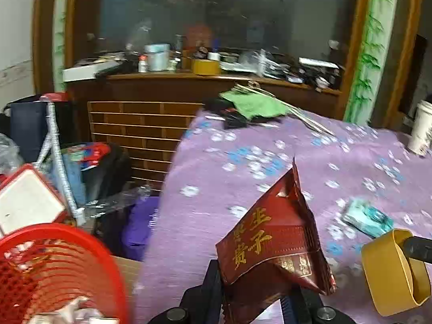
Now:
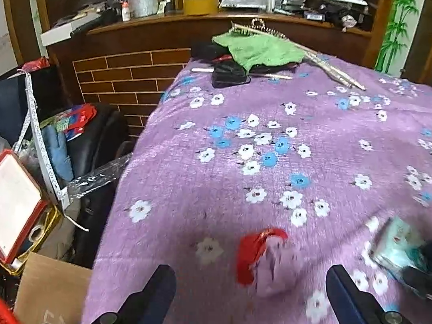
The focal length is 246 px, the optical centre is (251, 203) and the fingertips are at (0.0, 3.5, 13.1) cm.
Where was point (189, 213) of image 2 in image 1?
[224, 194]
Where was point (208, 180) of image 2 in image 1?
[233, 179]
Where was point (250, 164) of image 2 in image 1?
[258, 173]
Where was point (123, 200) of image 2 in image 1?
[175, 186]
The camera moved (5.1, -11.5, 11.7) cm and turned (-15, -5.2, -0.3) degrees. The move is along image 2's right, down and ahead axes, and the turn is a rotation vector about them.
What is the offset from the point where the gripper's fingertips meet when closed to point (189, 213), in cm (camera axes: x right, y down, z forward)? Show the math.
Same point in image 1: (224, 194)
Lens distortion: small
Corrected for the turn = (224, 194) rotated by (15, 5.2, 0.3) degrees = (246, 127)
Parallax in y = 127 − 213 = -86 px
Pixels from centre = 127 − 203 = -76 px
Depth = (focal length × move down − pixels from centre × move ahead) ÷ parallax = (246 × (-11.5) − (-76) × 11.7) ÷ (-86) = (-2829 − (-889.2)) ÷ (-86) = -1939.8 ÷ (-86) = 22.6 cm
Right of the camera = (x − centre x) × depth ÷ focal length = (189 − 251) × 22.6 ÷ 246 = -5.7 cm
Down from the camera = (y − centre y) × depth ÷ focal length = (213 − 203) × 22.6 ÷ 246 = 0.9 cm
Offset = (right, down, depth) − fingertips = (-5.7, 0.9, 22.6) − (0.0, 3.5, 13.1) = (-5.7, -2.6, 9.5) cm
Between the fingers? no
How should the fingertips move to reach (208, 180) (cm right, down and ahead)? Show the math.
Same point in image 1: (233, 179)
Lens distortion: small
Corrected for the turn = (233, 179) rotated by (15, 5.2, 0.3) degrees = (255, 111)
Parallax in y = 111 − 180 = -69 px
Pixels from centre = 111 − 203 = -92 px
Depth = (focal length × move down − pixels from centre × move ahead) ÷ parallax = (246 × (-11.5) − (-92) × 11.7) ÷ (-69) = (-2829 − (-1076.4)) ÷ (-69) = -1752.6 ÷ (-69) = 25.4 cm
Right of the camera = (x − centre x) × depth ÷ focal length = (208 − 251) × 25.4 ÷ 246 = -4.4 cm
Down from the camera = (y − centre y) × depth ÷ focal length = (180 − 203) × 25.4 ÷ 246 = -2.4 cm
Offset = (right, down, depth) − fingertips = (-4.4, -2.4, 25.4) − (0.0, 3.5, 13.1) = (-4.4, -5.9, 12.3) cm
Between the fingers? no
